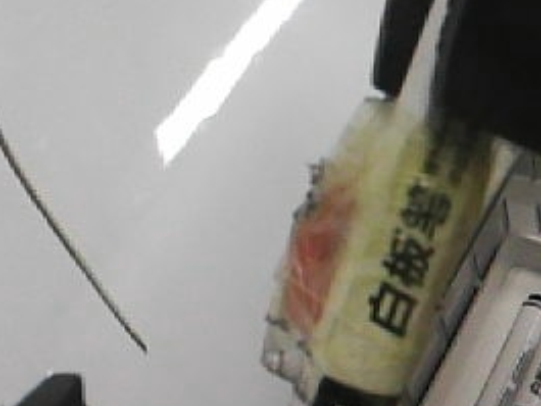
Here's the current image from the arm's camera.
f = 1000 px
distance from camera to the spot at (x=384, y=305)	14.7 cm
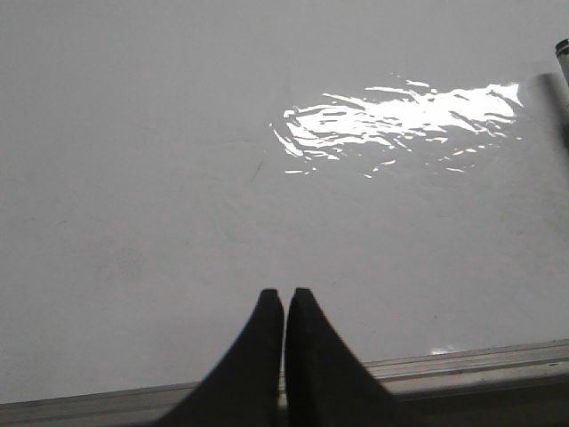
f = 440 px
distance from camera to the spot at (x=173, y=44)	32.6 cm
